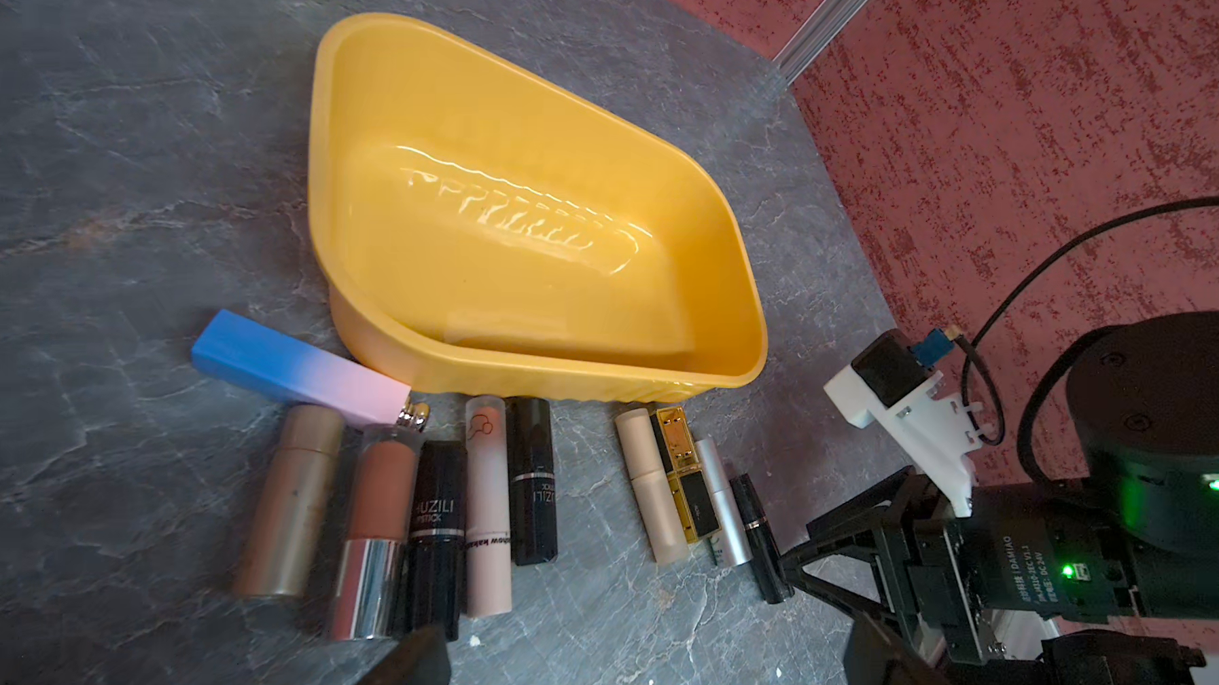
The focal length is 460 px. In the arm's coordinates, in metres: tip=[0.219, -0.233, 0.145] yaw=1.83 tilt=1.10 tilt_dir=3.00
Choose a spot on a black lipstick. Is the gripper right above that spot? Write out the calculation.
Black lipstick: at (760, 542)
Spot straight below the gripper: (451, 651)
Gap right in the image ≈ 0.181 m
Gap up in the image ≈ 0.059 m
Image right, in the arm's axes = (cos(yaw), sin(yaw)) = (cos(1.83), sin(1.83)) = (-0.256, 0.967)
Image up, in the arm's axes = (-sin(yaw), cos(yaw)) = (-0.967, -0.256)
Move = gap right * image right + gap up * image up = 0.181 * (-0.256, 0.967) + 0.059 * (-0.967, -0.256) = (-0.103, 0.160) m
New position = tip + move = (0.219, -0.233) + (-0.103, 0.160) = (0.116, -0.073) m
Length of the move = sqrt((-0.103)^2 + 0.160^2) = 0.190 m
Lined up (within 0.02 m)? 0.190 >= 0.02, so no
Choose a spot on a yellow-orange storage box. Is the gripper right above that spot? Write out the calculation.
Yellow-orange storage box: at (521, 267)
Spot straight below the gripper: (451, 651)
Gap right in the image ≈ 0.003 m
Gap up in the image ≈ 0.193 m
Image right, in the arm's axes = (cos(yaw), sin(yaw)) = (cos(1.83), sin(1.83)) = (-0.256, 0.967)
Image up, in the arm's axes = (-sin(yaw), cos(yaw)) = (-0.967, -0.256)
Move = gap right * image right + gap up * image up = 0.003 * (-0.256, 0.967) + 0.193 * (-0.967, -0.256) = (-0.187, -0.047) m
New position = tip + move = (0.219, -0.233) + (-0.187, -0.047) = (0.032, -0.280) m
Length of the move = sqrt((-0.187)^2 + (-0.047)^2) = 0.193 m
Lined up (within 0.02 m)? 0.193 >= 0.02, so no
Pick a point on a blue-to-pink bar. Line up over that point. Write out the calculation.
Blue-to-pink bar: at (302, 369)
Spot straight below the gripper: (451, 651)
Gap right in the image ≈ -0.080 m
Gap up in the image ≈ 0.092 m
Image right, in the arm's axes = (cos(yaw), sin(yaw)) = (cos(1.83), sin(1.83)) = (-0.256, 0.967)
Image up, in the arm's axes = (-sin(yaw), cos(yaw)) = (-0.967, -0.256)
Move = gap right * image right + gap up * image up = -0.080 * (-0.256, 0.967) + 0.092 * (-0.967, -0.256) = (-0.068, -0.101) m
New position = tip + move = (0.219, -0.233) + (-0.068, -0.101) = (0.151, -0.334) m
Length of the move = sqrt((-0.068)^2 + (-0.101)^2) = 0.122 m
Lined up before moving (within 0.02 m)? 0.122 >= 0.02, so no
